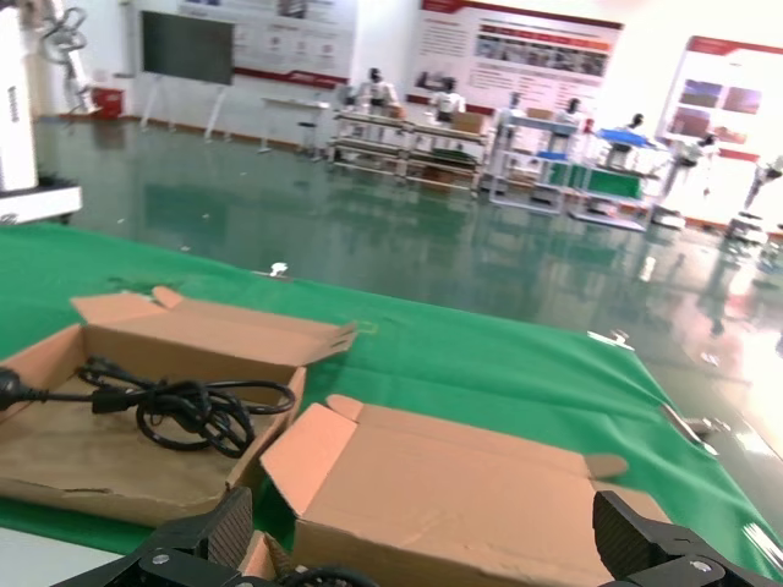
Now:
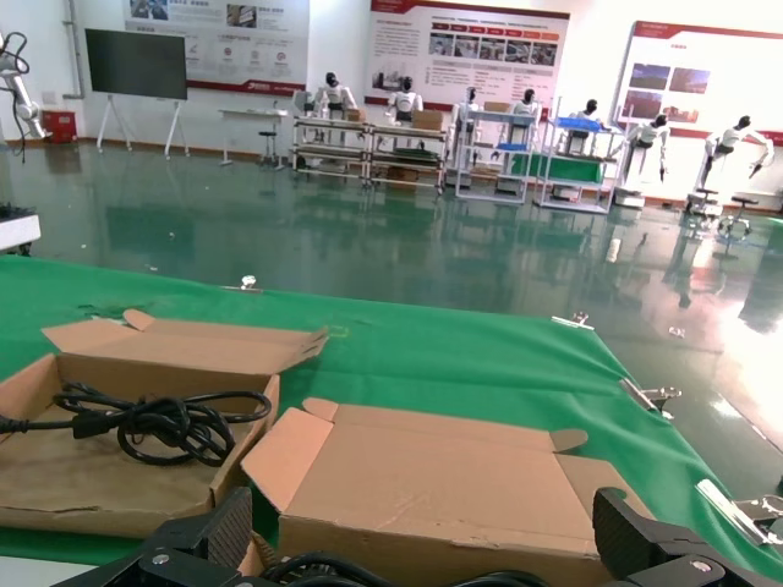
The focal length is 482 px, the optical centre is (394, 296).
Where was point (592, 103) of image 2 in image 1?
[639, 117]
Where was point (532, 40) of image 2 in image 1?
[582, 49]
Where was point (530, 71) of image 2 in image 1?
[576, 80]
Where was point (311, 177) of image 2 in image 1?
[346, 171]
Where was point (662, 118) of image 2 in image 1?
[710, 137]
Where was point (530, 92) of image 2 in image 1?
[575, 101]
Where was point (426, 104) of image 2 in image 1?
[468, 106]
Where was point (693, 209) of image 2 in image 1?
[735, 234]
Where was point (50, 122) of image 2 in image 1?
[99, 99]
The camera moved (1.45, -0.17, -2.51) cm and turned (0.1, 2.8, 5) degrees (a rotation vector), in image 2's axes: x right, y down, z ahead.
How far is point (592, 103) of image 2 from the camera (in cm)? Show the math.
In image 1: (639, 117)
Lens distortion: small
Without the rotation = (639, 117) rotated by (-0.1, -2.8, -5) degrees = (594, 103)
Disparity in x = 594 - 592 = 2 px, too small to triangulate
Depth ≈ 554.9 cm
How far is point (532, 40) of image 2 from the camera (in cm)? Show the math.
In image 1: (582, 49)
Lens distortion: small
Without the rotation = (582, 49) rotated by (-0.1, -2.8, -5) degrees = (534, 40)
Disparity in x = 534 - 532 = 2 px, too small to triangulate
Depth ≈ 562.1 cm
